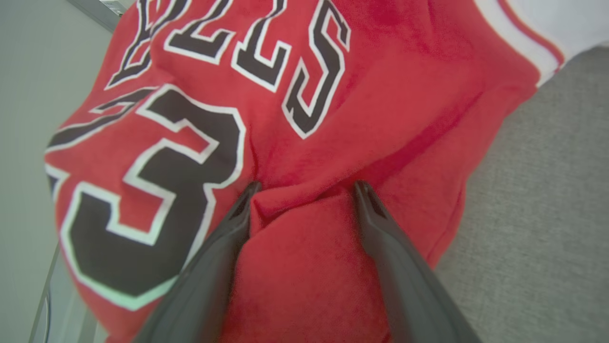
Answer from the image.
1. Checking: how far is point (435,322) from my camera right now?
2.2 inches.
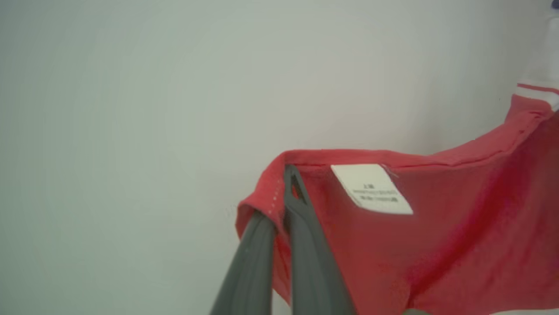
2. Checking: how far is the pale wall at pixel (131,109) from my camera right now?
10.5 inches.
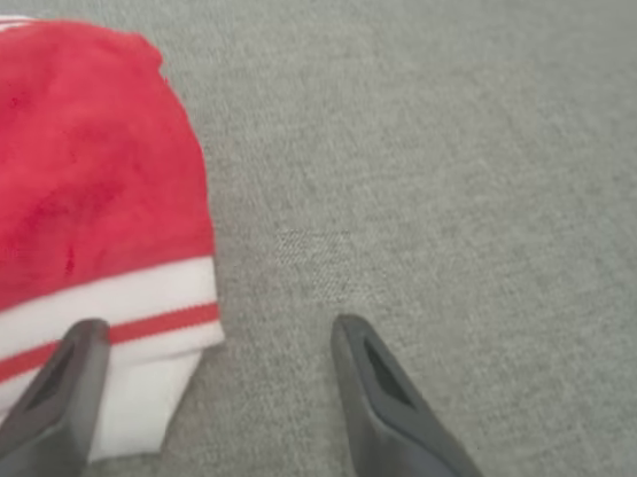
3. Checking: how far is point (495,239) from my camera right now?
5.4 inches.
